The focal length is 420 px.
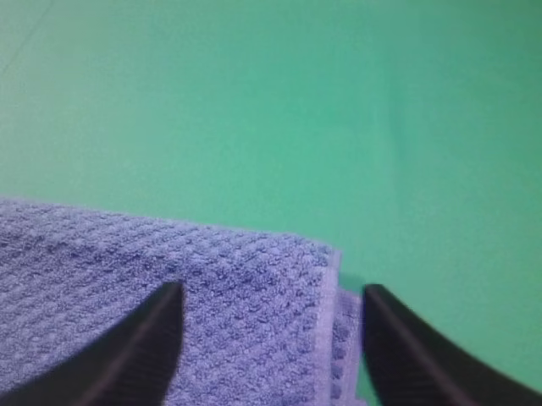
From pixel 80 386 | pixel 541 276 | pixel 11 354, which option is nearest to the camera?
pixel 80 386

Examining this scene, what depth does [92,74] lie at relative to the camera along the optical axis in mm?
300

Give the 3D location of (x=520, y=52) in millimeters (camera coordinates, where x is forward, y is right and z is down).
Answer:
(304, 180, -102)

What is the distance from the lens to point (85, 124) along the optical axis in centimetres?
28.0

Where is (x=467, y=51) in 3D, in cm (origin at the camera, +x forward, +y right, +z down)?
(30.6, 14.3, -10.3)

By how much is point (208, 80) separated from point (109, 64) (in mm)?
74

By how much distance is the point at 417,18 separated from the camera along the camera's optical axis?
1.057 ft

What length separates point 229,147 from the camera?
271 mm

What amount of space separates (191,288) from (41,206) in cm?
10.6

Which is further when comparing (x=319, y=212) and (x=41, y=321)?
(x=319, y=212)

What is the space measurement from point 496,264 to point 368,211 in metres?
0.074

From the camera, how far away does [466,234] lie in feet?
0.790

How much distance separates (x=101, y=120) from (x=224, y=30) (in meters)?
0.116

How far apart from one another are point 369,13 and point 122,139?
0.209 metres

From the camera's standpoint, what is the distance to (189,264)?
0.206m

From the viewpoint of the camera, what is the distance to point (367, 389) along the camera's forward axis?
0.081 meters

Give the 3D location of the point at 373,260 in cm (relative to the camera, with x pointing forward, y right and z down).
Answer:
(23.5, 5.7, 3.8)

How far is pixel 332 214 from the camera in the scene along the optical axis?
0.248 meters

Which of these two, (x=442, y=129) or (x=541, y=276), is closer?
(x=541, y=276)

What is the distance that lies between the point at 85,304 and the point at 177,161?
10.1 centimetres

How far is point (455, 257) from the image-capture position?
235 millimetres

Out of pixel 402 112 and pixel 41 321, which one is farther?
pixel 402 112

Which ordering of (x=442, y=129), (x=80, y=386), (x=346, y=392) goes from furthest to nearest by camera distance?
(x=442, y=129) → (x=346, y=392) → (x=80, y=386)
